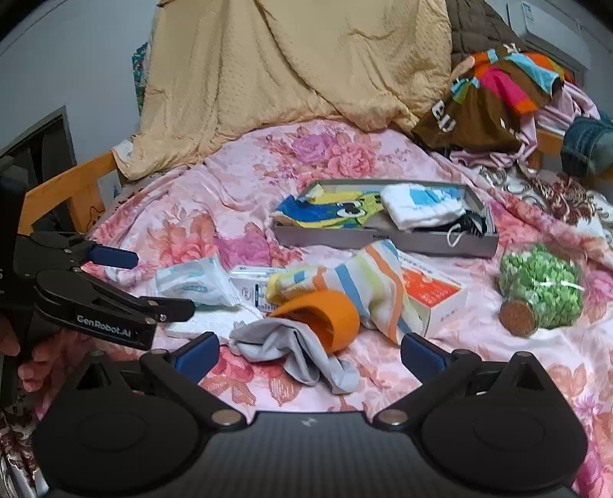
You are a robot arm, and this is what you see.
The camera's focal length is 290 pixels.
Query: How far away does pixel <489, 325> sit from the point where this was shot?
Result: Somewhere near 266 mm.
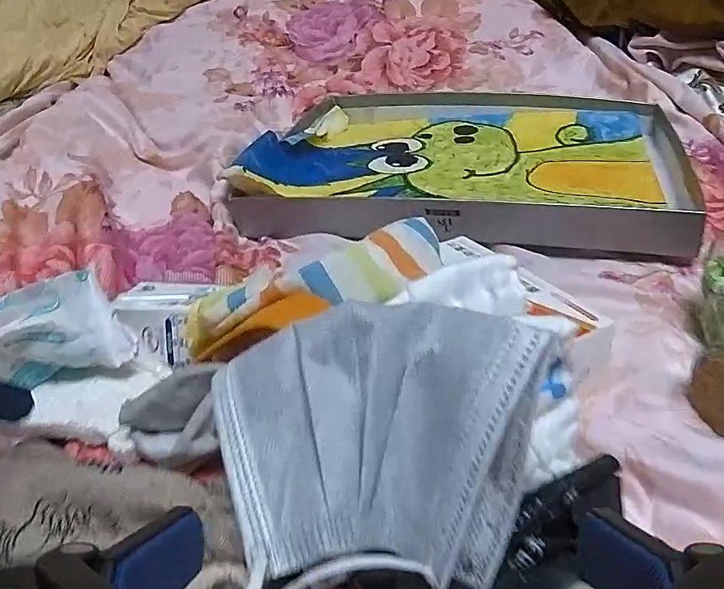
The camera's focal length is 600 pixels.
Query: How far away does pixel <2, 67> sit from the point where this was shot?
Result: Somewhere near 674 mm.
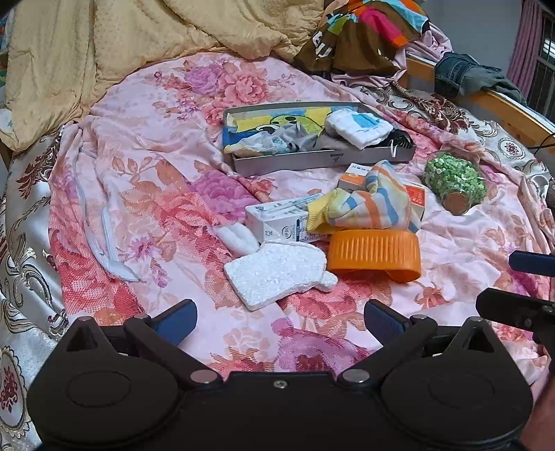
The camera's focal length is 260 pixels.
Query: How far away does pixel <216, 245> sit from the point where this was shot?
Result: Somewhere near 246 mm.
